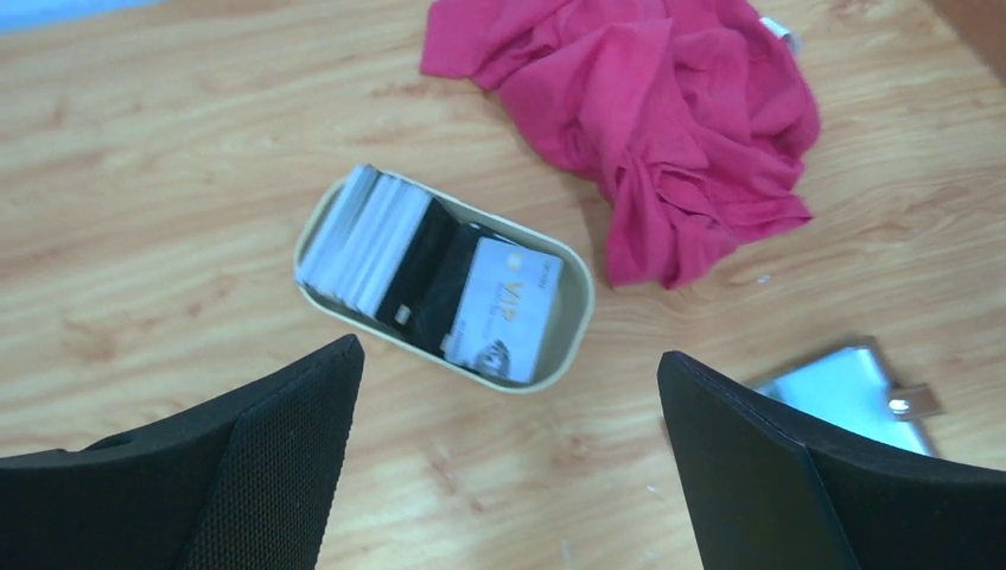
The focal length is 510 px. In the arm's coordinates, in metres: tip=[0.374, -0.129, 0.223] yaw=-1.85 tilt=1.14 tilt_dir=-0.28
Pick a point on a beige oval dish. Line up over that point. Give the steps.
Beige oval dish: pixel (574, 299)
Where the gripper would land: (509, 399)
Gap right in the picture ≈ 0.043 m
Gap up in the picture ≈ 0.067 m
Picture right, in the arm's axes = (cos(yaw), sin(yaw)) = (cos(-1.85), sin(-1.85)) = (-0.276, -0.961)
Picture up, in the arm's axes = (-sin(yaw), cos(yaw)) = (0.961, -0.276)
Move = gap right × picture right + gap up × picture up = 0.043 × (-0.276, -0.961) + 0.067 × (0.961, -0.276) = (0.053, -0.060) m
New position = tip + move = (0.374, -0.129) + (0.053, -0.060) = (0.427, -0.189) m
Distance to move = √(0.053² + (-0.060)²) = 0.080 m
Lined up already (within 0.02 m)? 0.080 ≥ 0.02, so no
